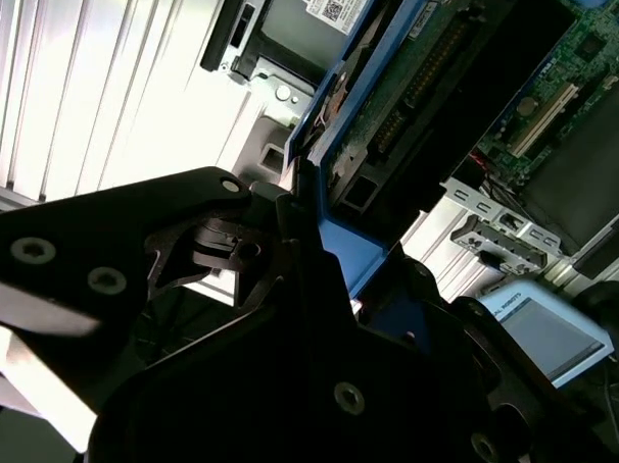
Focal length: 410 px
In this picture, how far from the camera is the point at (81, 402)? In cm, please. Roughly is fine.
About 6 centimeters from the camera.
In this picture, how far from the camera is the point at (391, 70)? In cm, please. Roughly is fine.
About 13 centimeters from the camera.
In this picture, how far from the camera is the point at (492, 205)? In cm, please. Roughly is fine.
About 31 centimeters from the camera.
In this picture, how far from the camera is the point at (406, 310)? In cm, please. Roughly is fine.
About 11 centimeters from the camera.
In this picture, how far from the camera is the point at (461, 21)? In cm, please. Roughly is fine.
About 10 centimeters from the camera.
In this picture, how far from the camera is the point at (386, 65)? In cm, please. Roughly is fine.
About 14 centimeters from the camera.
